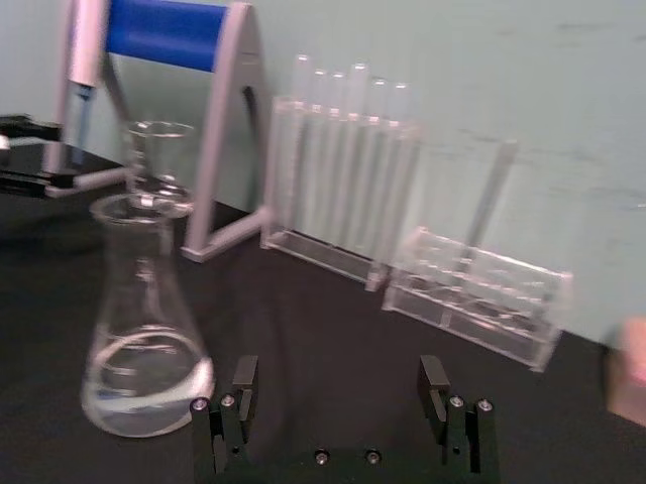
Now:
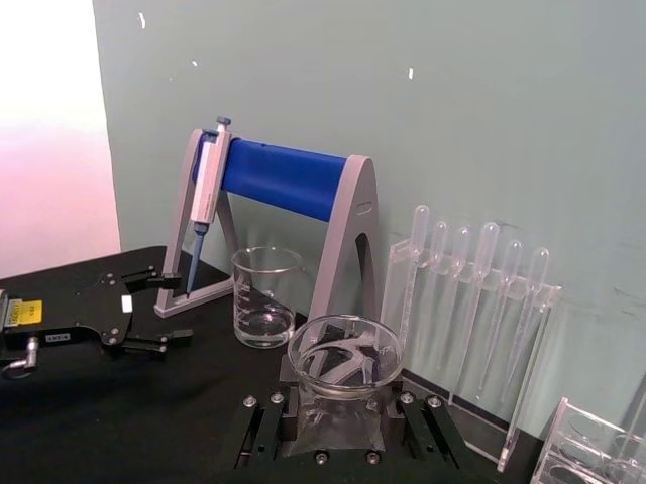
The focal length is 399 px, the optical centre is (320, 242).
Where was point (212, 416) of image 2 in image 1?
[109, 263]
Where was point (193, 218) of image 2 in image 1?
[74, 79]
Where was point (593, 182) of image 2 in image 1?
[445, 28]
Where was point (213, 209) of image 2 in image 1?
[96, 72]
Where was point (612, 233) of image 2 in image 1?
[458, 75]
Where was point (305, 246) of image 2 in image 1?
[201, 122]
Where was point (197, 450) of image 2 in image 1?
[94, 286]
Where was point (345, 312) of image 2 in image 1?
[243, 184]
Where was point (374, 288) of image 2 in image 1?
[266, 150]
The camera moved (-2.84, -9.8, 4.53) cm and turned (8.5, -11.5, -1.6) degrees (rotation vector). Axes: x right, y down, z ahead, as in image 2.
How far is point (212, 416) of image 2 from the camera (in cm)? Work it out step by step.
Match in image 1: (109, 263)
Lens distortion: small
With the camera's turn undone = (109, 263) rotated by (-8.5, 11.5, 1.6) degrees = (199, 315)
Shift in y = 315 - 416 = -101 px
Pixels from centre = 315 - 242 = 73 px
Depth = (focal length * move down - pixels from centre * move ahead) / shift = (399 * (-9.8) - 73 * 4.53) / (-101) = (-3910.2 - 330.69) / (-101) = -4240.89 / (-101) = 42.0 cm
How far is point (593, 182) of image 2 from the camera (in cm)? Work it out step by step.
Match in image 1: (445, 28)
Lens distortion: small
With the camera's turn undone = (445, 28) rotated by (-8.5, 11.5, 1.6) degrees = (533, 89)
Shift in y = 89 - 182 = -93 px
Pixels from centre = 89 - 242 = -153 px
Depth = (focal length * move down - pixels from centre * move ahead) / shift = (399 * (-9.8) - (-153) * 4.53) / (-93) = (-3910.2 - (-693.09)) / (-93) = -3217.11 / (-93) = 34.6 cm
